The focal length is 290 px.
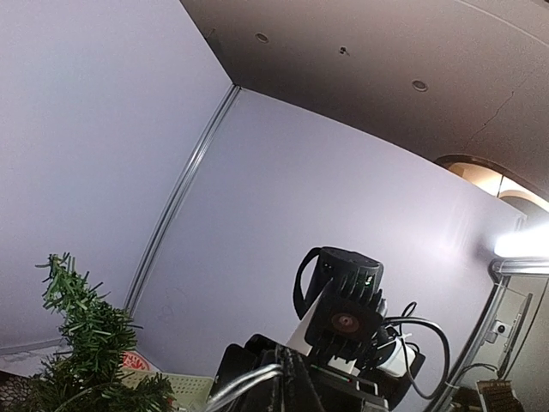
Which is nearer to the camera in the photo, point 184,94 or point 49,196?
point 49,196

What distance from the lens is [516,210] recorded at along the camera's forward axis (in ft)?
2.26

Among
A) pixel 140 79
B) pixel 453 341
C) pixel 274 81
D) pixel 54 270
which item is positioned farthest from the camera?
pixel 274 81

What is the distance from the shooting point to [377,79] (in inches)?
77.43

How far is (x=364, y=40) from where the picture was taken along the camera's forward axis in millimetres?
1636

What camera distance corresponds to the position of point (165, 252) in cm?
90.1

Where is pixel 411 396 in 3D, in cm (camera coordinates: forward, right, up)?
(65.6, 37.7, -53.2)

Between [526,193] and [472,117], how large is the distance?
103.3 cm

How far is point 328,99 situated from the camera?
259.4 centimetres

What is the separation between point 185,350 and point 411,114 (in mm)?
2318

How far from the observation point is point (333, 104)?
2.64 meters

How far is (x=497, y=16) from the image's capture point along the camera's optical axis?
0.92 meters

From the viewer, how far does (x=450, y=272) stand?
27.99 inches

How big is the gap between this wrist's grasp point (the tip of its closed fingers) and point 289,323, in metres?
0.74

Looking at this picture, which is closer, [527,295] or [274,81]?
[527,295]

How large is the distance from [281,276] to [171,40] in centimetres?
70.4

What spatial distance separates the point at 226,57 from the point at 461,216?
2685 mm

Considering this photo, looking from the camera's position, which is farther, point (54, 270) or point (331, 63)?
point (331, 63)

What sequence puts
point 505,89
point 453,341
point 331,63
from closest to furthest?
point 453,341 → point 505,89 → point 331,63

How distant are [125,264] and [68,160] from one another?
41.9cm

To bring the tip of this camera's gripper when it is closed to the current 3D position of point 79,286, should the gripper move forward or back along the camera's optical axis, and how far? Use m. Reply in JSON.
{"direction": "forward", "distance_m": 0.051}

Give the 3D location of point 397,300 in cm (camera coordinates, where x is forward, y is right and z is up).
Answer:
(72.9, 32.5, -24.6)

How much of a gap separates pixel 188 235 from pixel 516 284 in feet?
3.39

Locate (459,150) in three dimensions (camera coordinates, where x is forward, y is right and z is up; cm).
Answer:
(227.6, 165.1, 56.1)

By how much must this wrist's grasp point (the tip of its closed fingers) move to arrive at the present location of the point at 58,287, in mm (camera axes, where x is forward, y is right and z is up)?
(40, -132, 8)

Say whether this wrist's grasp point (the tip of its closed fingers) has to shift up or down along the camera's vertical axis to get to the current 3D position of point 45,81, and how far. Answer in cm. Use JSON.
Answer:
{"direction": "up", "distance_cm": 29.3}

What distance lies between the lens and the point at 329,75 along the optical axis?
2214 millimetres
